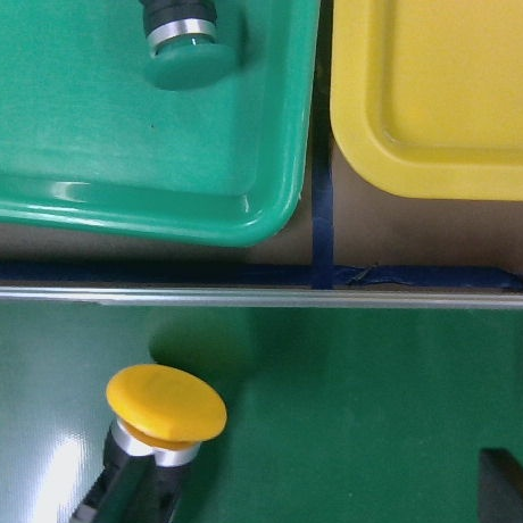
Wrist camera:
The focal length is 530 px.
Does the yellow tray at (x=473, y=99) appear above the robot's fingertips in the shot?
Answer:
Yes.
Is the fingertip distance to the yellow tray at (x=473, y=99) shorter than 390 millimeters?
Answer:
Yes.
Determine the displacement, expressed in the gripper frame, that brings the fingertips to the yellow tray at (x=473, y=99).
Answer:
76 millimeters right, then 126 millimeters up, then 89 millimeters forward.
